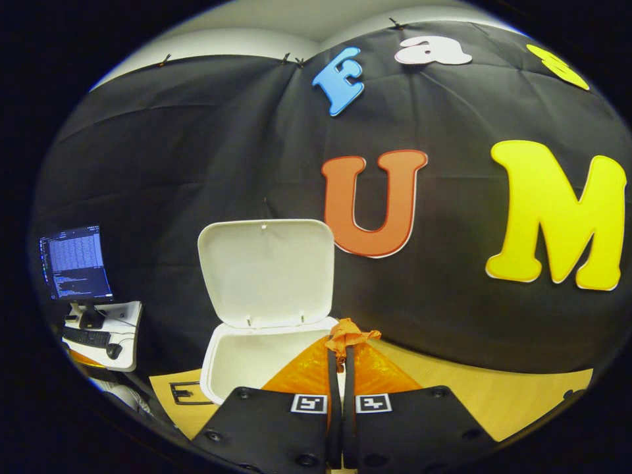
Prompt: what depth is the spot at (301, 370) at
(Unit: cm) Tell me briefly.
Response: The depth of the spot at (301, 370) is 9.0 cm.

Prompt: what depth is the spot at (336, 353) at
(Unit: cm) Tell me briefly.
Response: The depth of the spot at (336, 353) is 10.5 cm.

Prompt: what depth is the spot at (333, 394) at
(Unit: cm) Tell me briefly.
Response: The depth of the spot at (333, 394) is 6.8 cm.

Prompt: what depth is the spot at (337, 106) at
(Unit: cm) Tell me briefly.
Response: The depth of the spot at (337, 106) is 53.4 cm.

Prompt: what depth is the spot at (188, 340) at
(Unit: cm) Tell me briefly.
Response: The depth of the spot at (188, 340) is 80.9 cm.

Prompt: what depth is the spot at (178, 169) at
(Unit: cm) Tell me briefly.
Response: The depth of the spot at (178, 169) is 75.9 cm.

Prompt: How far is the spot at (503, 338) from where the picture was taken, in cm? Tell me briefly.
Response: The spot at (503, 338) has a depth from the camera of 26.3 cm.

Prompt: Find the real distance, not the image one, between the spot at (336, 353) and the spot at (503, 338). (Unit: cm) Tell me briefly.
Response: The distance separating the spot at (336, 353) and the spot at (503, 338) is roughly 45.1 cm.

